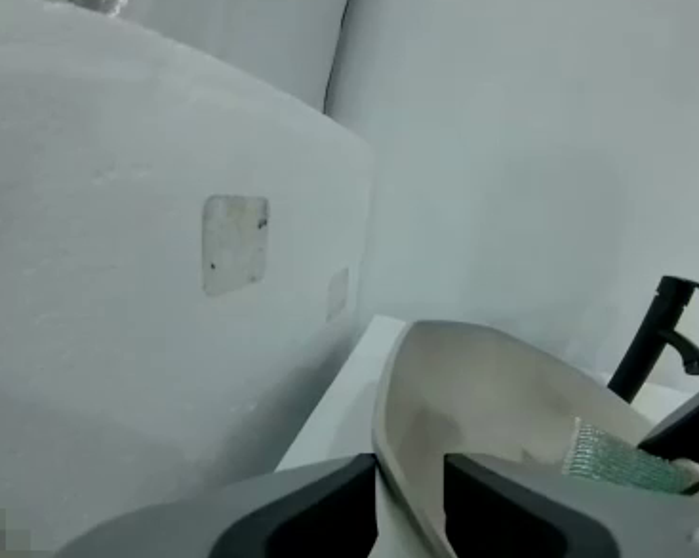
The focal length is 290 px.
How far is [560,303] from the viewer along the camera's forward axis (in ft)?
1.106

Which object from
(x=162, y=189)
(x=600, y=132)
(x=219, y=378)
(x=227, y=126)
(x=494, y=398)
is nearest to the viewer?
(x=162, y=189)

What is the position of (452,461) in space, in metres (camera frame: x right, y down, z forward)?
(0.036, 0.067, 0.087)

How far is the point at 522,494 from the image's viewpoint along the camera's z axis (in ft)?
0.189

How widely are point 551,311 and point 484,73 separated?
34.3 centimetres

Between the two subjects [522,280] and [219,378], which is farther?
[522,280]

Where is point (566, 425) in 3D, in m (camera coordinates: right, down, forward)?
(0.219, 0.149, 0.217)

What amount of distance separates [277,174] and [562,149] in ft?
1.149

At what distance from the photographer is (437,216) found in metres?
0.376

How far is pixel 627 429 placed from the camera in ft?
0.580

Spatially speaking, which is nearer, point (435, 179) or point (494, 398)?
point (494, 398)

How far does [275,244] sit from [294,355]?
0.110 metres

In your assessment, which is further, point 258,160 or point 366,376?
point 366,376

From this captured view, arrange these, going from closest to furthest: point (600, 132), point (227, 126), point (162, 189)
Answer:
point (162, 189), point (227, 126), point (600, 132)

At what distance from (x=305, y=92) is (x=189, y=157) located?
22.5 cm

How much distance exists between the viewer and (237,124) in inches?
6.28

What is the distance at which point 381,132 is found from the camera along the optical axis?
377 millimetres

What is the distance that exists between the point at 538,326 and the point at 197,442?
1.381ft

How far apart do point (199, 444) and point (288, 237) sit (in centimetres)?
16.0

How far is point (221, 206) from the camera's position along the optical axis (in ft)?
0.530

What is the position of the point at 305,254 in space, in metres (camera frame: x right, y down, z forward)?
(-0.039, -0.022, 0.263)

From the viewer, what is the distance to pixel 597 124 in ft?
0.904

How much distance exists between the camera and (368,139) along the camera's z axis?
385 millimetres
